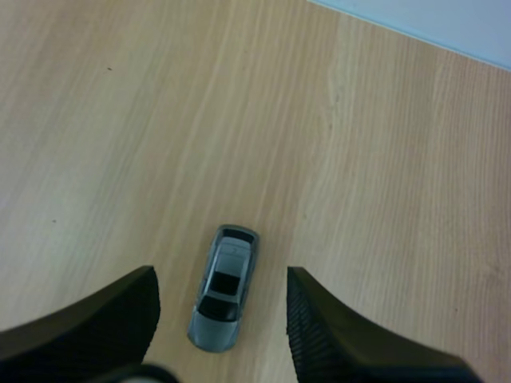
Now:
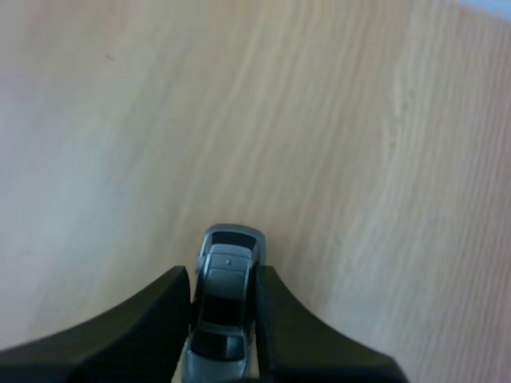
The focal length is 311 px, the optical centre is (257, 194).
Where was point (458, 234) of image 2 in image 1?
[381, 188]
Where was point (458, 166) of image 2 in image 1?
[378, 139]
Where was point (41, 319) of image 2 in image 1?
[68, 271]
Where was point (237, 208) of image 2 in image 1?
[218, 177]
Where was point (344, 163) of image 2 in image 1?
[295, 141]
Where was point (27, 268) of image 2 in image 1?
[54, 232]
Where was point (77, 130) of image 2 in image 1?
[87, 124]
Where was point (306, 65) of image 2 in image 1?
[262, 70]
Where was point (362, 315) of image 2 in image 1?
[317, 250]
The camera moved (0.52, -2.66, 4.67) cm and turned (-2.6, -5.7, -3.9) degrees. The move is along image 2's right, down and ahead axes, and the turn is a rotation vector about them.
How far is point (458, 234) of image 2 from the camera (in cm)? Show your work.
Same point in image 1: (381, 188)
Lens distortion: small
Without the rotation = (381, 188) rotated by (2.6, 5.7, 3.9) degrees = (419, 183)
Disparity in y = 183 − 234 = -51 px
Pixels from centre = 183 − 194 = -11 px
Depth = (focal length × move down − pixels from centre × move ahead) ÷ disparity = (311 × (-2.66) − (-11) × 4.67) ÷ (-51) = (-827.26 − (-51.37)) ÷ (-51) = -775.89 ÷ (-51) = 15.2 cm
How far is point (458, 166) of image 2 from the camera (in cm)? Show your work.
Same point in image 1: (378, 139)
Lens distortion: small
Without the rotation = (378, 139) rotated by (2.6, 5.7, 3.9) degrees = (421, 131)
Disparity in x = 421 − 458 = -37 px
Pixels from centre = 421 − 257 = 164 px
Depth = (focal length × move right − pixels from centre × move ahead) ÷ disparity = (311 × 0.52 − 164 × 4.67) ÷ (-37) = (161.72 − 765.88) ÷ (-37) = -604.16 ÷ (-37) = 16.3 cm
